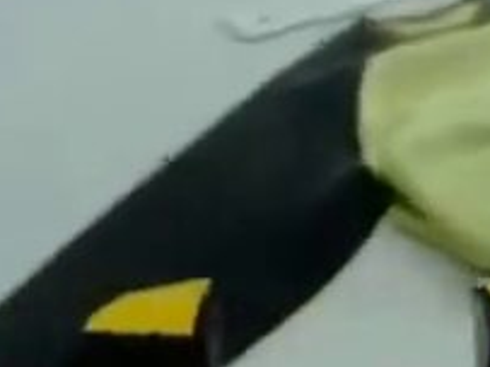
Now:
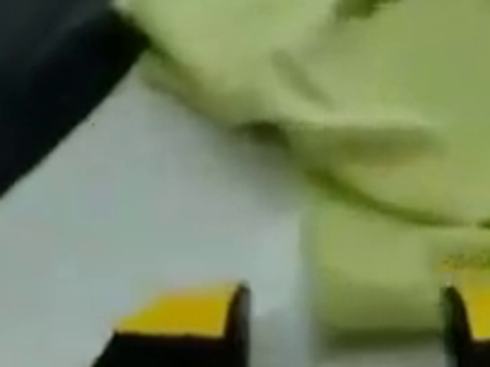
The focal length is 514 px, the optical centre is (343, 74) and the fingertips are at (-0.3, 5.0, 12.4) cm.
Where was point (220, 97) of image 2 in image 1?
[473, 248]
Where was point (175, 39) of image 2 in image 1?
[429, 201]
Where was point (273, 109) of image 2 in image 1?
out of view
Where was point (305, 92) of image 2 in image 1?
out of view
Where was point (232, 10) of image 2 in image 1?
[468, 177]
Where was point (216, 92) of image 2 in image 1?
[469, 244]
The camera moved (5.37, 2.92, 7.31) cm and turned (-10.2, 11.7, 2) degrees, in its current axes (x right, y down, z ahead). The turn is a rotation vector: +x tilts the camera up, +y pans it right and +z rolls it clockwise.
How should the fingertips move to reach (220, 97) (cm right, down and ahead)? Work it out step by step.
In image 1: (473, 248)
Lens distortion: too large to triangulate
Depth by eye ≈ 16.2 cm
Right of the camera = (x - centre x) × depth / focal length = (220 - 343) × 16.2 / 514 = -3.9 cm
Down from the camera = (y - centre y) × depth / focal length = (97 - 74) × 16.2 / 514 = 0.7 cm
From the fingertips = (right, down, depth) - fingertips = (-3.9, 0.7, 16.2) - (-0.3, 5.0, 12.4) = (-3.6, -4.3, 3.8) cm
If I closed now, would that point be between the fingertips? no
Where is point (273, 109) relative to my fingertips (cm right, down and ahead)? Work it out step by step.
In image 1: out of view, so can't triangulate
Depth by eye ≈ 15.7 cm
Right of the camera = (x - centre x) × depth / focal length = (273 - 343) × 15.7 / 514 = -2.1 cm
Down from the camera = (y - centre y) × depth / focal length = (109 - 74) × 15.7 / 514 = 1.1 cm
From the fingertips = (right, down, depth) - fingertips = (-2.1, 1.1, 15.7) - (-0.3, 5.0, 12.4) = (-1.8, -3.9, 3.3) cm
If I closed now, would that point be between the fingertips? no
